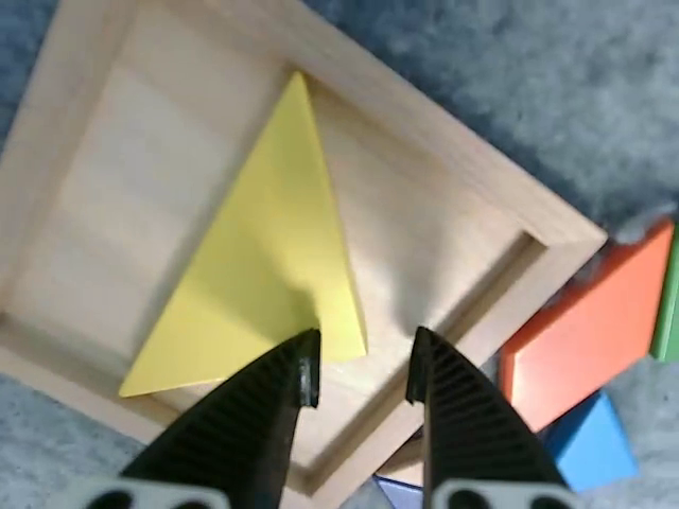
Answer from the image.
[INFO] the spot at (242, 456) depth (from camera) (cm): 8.1
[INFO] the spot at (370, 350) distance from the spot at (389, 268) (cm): 2.4
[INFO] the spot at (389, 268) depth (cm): 11.9
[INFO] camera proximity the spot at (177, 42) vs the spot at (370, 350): spot at (177, 42)
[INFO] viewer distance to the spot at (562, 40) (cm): 9.8
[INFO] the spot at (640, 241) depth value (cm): 10.8
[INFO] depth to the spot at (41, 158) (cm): 10.3
